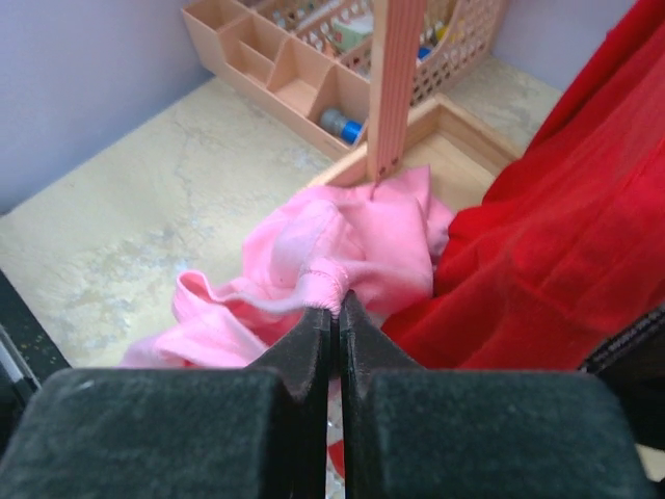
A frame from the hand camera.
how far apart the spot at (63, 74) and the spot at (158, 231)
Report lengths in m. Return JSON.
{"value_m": 0.240}
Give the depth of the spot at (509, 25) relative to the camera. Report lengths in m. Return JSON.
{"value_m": 0.584}
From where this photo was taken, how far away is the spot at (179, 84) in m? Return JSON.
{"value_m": 0.629}
